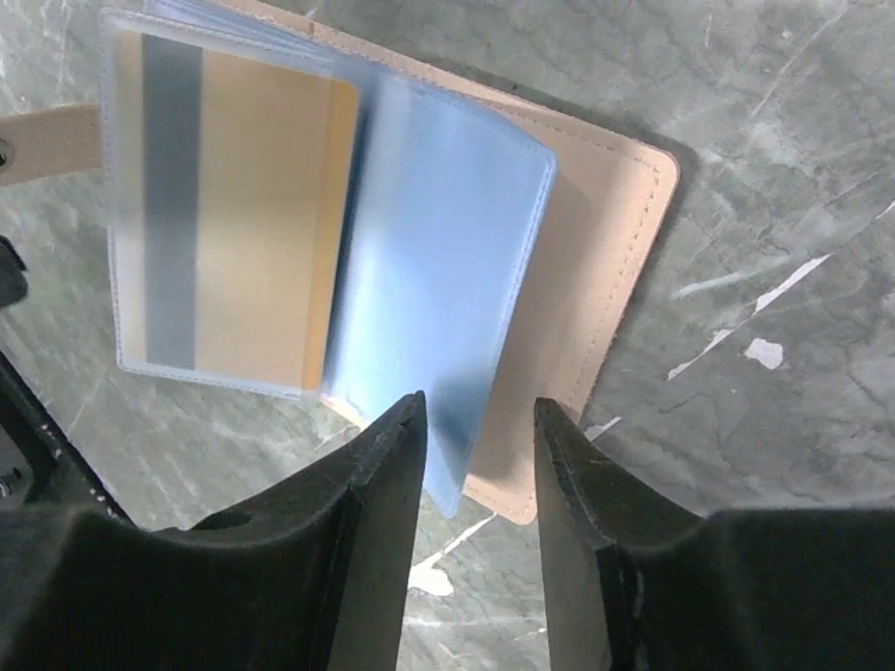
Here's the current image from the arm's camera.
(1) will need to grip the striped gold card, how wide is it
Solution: It's about 55mm across.
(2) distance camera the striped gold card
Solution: About 144mm.
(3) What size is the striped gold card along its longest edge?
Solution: I'd say 86mm.
